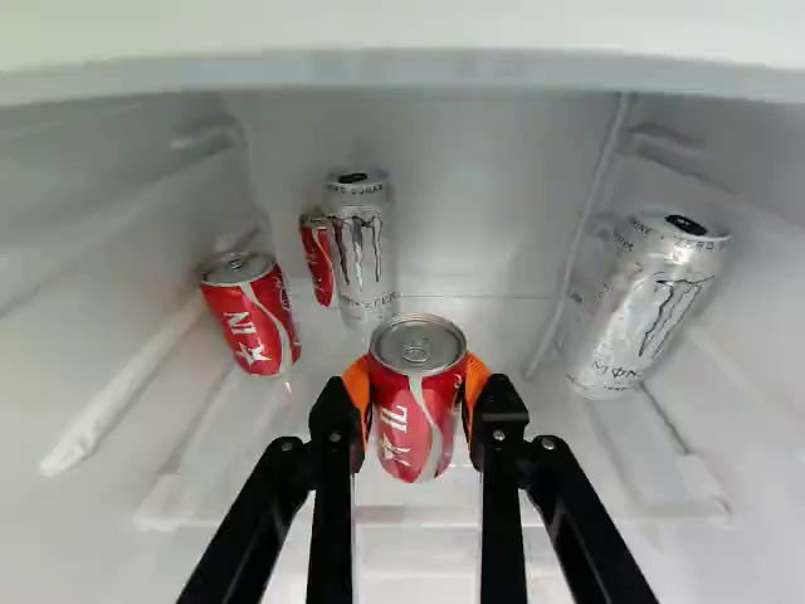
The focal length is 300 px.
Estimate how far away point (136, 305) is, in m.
0.181
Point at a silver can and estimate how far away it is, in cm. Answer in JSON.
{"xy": [669, 257], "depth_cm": 17.6}
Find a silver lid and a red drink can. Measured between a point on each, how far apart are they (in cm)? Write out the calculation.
Silver lid: at (415, 345), depth ≈ 16.5 cm
Red drink can: at (311, 220), depth ≈ 28.8 cm
Gap across the image ≈ 14.7 cm
Depth gap = 28.8 - 16.5 = 12.3 cm
Distance = √(gap across the image² + depth gap²) = √(14.7² + 12.3²) = 19.2 cm
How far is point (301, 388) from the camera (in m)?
0.295
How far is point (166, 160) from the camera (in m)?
0.202
